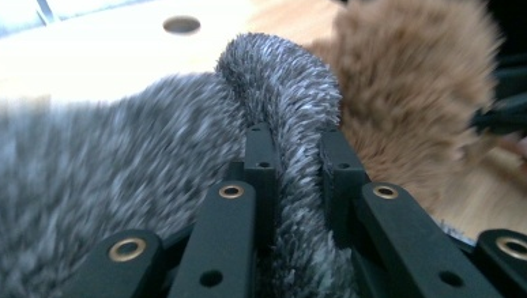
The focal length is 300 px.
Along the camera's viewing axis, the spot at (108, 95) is 30 centimeters out.
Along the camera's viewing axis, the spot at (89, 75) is 32 centimeters out.
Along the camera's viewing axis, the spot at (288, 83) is 11 centimeters out.
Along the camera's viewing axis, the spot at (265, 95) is 11 centimeters out.
